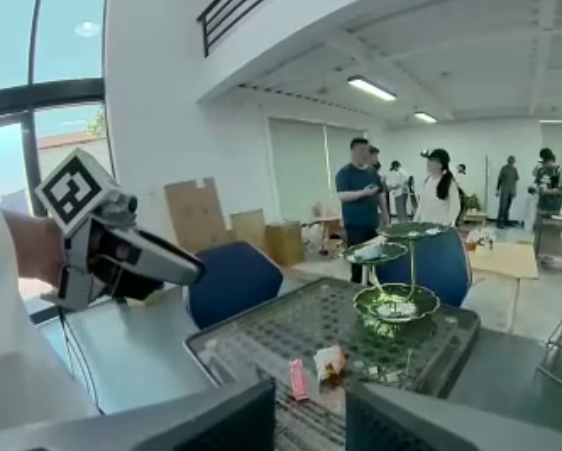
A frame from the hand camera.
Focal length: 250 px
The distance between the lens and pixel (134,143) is 3014 mm.
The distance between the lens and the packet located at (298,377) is 473 mm.
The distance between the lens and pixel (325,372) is 460 mm.
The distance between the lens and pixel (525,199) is 4216 mm.
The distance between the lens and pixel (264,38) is 2270 mm.
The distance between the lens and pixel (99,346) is 1912 mm.
